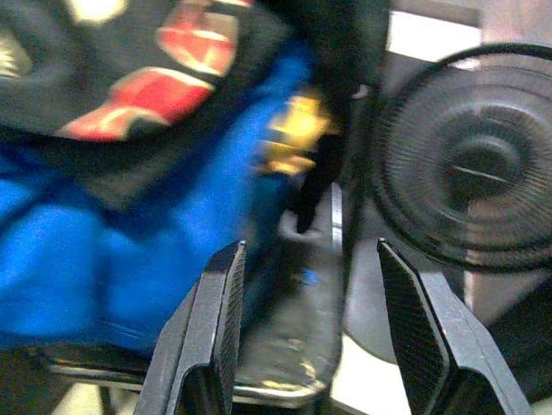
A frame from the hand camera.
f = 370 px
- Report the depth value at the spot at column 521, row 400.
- Somewhere near 63 millimeters.
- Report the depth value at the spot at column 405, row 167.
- Somewhere near 555 millimeters.
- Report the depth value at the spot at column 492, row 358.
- Somewhere near 69 millimeters.
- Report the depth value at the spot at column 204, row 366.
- Somewhere near 69 millimeters.
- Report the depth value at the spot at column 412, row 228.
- Somewhere near 587 millimeters.
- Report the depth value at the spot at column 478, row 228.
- Somewhere near 543 millimeters.
